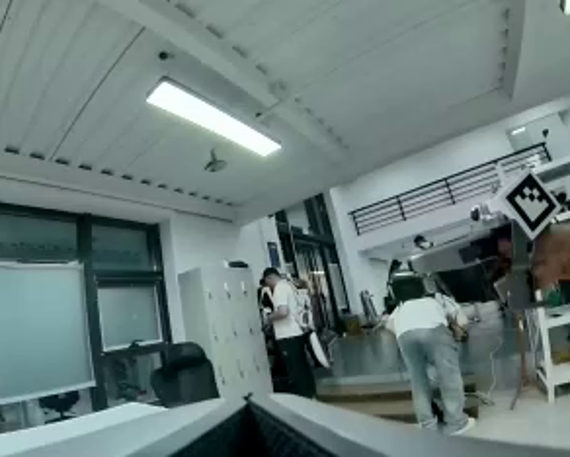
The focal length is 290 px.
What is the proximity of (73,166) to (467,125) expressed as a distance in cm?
408.2

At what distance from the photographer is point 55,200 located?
243.8 cm

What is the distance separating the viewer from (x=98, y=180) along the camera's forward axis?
261.2 cm

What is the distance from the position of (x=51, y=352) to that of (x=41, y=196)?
1533mm

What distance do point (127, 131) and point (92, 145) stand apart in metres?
0.338

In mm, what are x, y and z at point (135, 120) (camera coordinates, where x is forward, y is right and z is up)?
(2085, -1160, 879)

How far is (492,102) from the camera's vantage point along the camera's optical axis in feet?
9.471

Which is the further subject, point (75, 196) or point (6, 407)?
point (75, 196)

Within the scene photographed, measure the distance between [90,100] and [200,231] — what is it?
221.5cm

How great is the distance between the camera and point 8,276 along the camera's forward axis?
2051mm

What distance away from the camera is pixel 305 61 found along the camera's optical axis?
7.018 feet

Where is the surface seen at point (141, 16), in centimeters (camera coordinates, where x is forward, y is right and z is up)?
(127.6, -72.9, 114.8)

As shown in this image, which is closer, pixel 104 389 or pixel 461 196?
pixel 104 389

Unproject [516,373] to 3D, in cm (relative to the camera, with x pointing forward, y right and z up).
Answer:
(216.6, 215.0, -127.6)

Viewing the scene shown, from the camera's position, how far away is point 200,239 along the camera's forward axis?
12.022 ft

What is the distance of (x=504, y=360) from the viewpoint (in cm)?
227.0

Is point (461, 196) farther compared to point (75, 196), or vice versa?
point (461, 196)

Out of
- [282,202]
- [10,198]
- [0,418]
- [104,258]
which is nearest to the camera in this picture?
[0,418]

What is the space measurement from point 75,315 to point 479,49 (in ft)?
15.871

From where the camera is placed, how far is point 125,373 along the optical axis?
8.780ft

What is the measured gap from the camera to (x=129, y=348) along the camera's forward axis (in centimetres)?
282.1

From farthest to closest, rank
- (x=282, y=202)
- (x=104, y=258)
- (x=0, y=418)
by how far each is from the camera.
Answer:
1. (x=282, y=202)
2. (x=104, y=258)
3. (x=0, y=418)

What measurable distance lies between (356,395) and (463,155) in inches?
132.81
